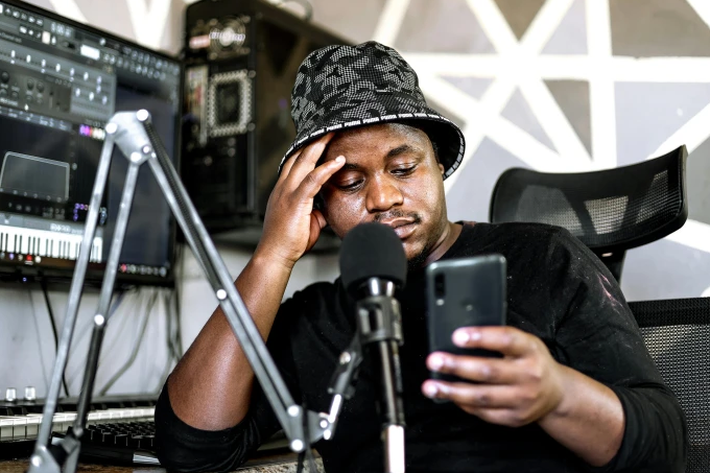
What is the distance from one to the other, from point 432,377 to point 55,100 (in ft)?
4.14

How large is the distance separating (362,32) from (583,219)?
1446mm

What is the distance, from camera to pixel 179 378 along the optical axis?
1318mm

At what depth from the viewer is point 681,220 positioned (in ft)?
4.88

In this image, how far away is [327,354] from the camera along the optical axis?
137 cm

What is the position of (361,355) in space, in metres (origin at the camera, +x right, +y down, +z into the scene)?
(0.01, 0.11, 0.78)

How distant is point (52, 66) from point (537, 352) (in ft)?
4.32

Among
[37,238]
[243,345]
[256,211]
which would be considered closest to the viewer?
[243,345]

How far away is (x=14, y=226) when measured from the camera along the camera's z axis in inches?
64.8

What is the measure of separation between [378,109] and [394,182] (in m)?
0.12

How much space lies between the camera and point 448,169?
1.56 m

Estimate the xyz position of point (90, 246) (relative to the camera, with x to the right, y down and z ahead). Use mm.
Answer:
(-279, 11, 881)

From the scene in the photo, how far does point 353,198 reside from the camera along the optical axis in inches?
53.4

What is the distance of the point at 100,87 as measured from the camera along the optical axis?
1.85 m

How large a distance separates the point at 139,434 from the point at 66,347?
1.75ft

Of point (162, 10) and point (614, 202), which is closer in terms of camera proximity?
point (614, 202)

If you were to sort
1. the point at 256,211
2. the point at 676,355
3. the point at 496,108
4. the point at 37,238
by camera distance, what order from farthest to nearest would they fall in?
the point at 496,108, the point at 256,211, the point at 37,238, the point at 676,355

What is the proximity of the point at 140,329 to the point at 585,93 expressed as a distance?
143 cm

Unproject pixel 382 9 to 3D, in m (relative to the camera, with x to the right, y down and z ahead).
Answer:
(0.09, -0.77, 2.81)

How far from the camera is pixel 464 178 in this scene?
2634 mm

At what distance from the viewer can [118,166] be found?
6.24 ft

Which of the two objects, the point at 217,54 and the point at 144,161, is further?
the point at 217,54

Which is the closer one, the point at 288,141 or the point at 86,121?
the point at 86,121
